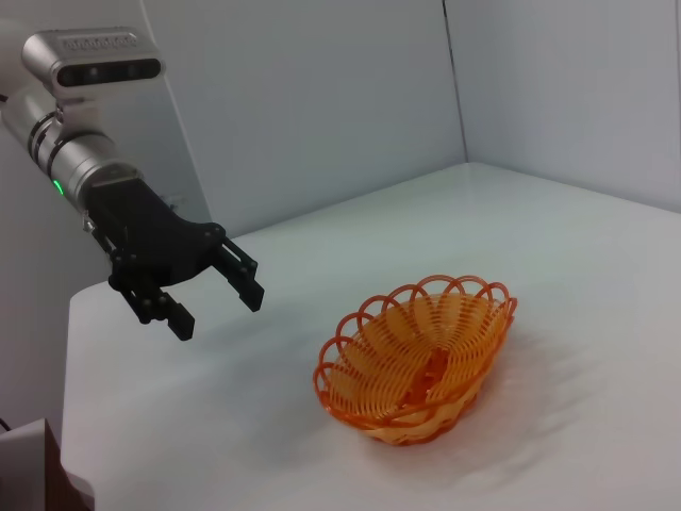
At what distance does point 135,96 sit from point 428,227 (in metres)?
0.65

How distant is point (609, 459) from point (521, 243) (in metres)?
0.33

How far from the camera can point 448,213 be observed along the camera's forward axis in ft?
2.64

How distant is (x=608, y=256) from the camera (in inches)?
23.59

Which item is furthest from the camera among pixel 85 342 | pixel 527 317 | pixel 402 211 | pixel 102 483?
pixel 402 211

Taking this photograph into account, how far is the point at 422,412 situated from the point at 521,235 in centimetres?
34.4

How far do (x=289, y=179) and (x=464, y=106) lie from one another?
28.7 cm

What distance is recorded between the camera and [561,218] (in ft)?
2.33

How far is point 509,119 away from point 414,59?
16.9 cm

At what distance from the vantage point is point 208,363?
58.3 cm

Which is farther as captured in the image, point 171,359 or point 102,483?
point 171,359

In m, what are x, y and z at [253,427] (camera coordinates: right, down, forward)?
(-0.069, 0.126, 0.476)

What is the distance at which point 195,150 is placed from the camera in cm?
87.0

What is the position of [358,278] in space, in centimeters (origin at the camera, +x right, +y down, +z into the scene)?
(1.1, 2.3, 68.3)

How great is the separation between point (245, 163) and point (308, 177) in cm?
9.4

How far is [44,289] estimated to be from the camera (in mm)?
1209

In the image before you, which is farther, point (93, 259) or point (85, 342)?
point (93, 259)

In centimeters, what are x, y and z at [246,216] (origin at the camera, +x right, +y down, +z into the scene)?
(-14.5, -5.8, 92.1)

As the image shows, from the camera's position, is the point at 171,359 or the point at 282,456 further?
the point at 171,359

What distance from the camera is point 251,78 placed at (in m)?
0.86

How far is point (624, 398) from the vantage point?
0.41 m

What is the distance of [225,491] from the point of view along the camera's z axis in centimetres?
41.9

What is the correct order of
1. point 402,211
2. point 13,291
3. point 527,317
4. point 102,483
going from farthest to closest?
point 13,291 > point 402,211 > point 527,317 > point 102,483
